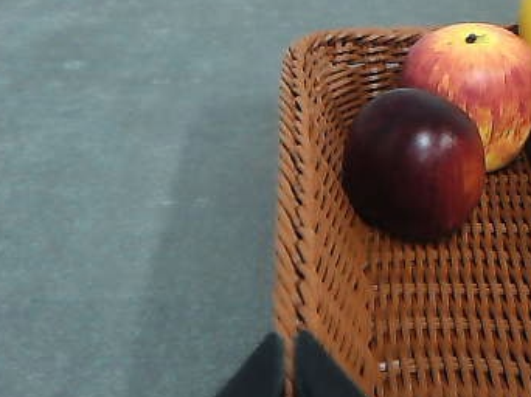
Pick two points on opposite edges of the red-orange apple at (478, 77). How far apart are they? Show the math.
Real size ≈ 7.0 cm
Edge pixels: (432, 29), (530, 131)
Apparent size = sqrt((530 - 432)^2 + (131 - 29)^2) = 141 px
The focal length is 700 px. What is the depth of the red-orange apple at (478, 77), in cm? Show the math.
Depth = focal length * real size / apparent size = 700 * 7.0 / 141 = 34.8 cm
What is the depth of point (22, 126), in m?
0.439
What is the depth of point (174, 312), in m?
0.299
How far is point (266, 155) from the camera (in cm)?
40.7
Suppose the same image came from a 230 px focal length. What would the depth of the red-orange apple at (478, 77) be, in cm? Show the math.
Depth = focal length * real size / apparent size = 230 * 7.0 / 141 = 11.4 cm
